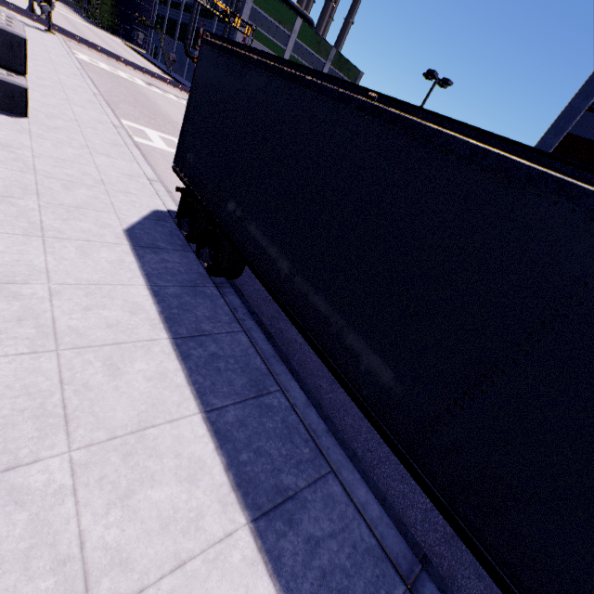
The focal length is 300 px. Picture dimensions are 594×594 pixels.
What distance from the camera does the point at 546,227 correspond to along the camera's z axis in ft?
7.17

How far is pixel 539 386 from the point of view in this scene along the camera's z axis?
2.23 metres

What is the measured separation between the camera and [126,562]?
2289mm

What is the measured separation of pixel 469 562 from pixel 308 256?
4.45 m

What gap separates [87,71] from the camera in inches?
768

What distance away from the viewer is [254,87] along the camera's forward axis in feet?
15.7

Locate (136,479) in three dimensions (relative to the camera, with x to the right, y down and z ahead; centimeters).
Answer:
(-148, 169, 274)

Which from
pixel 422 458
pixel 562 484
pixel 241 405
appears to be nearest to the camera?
pixel 562 484

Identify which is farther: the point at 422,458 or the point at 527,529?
the point at 422,458

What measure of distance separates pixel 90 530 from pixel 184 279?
3863 mm

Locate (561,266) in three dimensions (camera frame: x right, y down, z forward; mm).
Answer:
(1896, -216, 2125)

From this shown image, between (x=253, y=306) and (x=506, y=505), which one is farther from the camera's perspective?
(x=253, y=306)

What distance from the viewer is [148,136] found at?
1337 centimetres

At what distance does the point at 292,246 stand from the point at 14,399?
11.2ft

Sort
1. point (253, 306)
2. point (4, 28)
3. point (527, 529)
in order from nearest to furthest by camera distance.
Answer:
point (527, 529) → point (253, 306) → point (4, 28)

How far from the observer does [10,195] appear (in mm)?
5266

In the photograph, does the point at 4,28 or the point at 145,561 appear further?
the point at 4,28

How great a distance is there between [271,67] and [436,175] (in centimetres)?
332

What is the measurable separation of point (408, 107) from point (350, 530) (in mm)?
4461

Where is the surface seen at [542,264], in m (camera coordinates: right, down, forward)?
(1.82, -0.24, 2.20)

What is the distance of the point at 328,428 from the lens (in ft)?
14.6

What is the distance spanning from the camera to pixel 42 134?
26.0 feet

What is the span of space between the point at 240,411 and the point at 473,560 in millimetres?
3597
